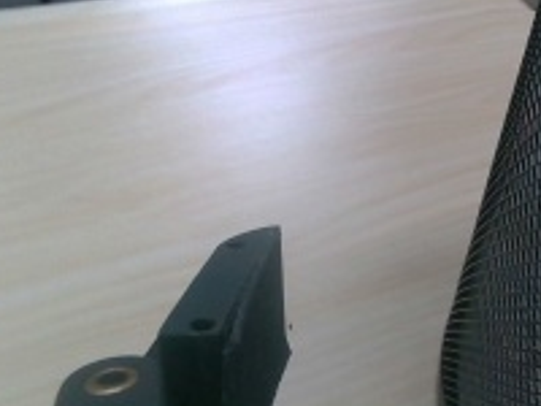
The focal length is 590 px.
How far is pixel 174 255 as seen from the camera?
0.872ft

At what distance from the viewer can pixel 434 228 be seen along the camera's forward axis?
0.911 feet

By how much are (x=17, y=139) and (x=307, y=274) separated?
0.542 ft

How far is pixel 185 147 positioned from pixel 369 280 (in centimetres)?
12.2

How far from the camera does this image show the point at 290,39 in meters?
0.390

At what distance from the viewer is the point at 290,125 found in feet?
1.079

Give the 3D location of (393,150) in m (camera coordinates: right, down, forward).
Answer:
(0.068, -0.029, 0.316)

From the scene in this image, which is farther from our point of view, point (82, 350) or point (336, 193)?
point (336, 193)

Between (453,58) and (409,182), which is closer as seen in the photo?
(409,182)

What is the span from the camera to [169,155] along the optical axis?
1.020 ft

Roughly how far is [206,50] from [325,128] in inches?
3.93

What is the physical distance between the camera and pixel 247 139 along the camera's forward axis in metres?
0.320

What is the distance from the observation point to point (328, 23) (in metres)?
0.406

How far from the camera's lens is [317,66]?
37.0 centimetres

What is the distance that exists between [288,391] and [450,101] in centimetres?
21.2

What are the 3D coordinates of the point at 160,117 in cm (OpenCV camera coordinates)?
(-5.7, -4.5, 33.1)

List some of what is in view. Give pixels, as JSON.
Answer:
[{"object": "mesh wall", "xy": [526, 318]}]

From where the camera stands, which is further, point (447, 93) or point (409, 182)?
point (447, 93)
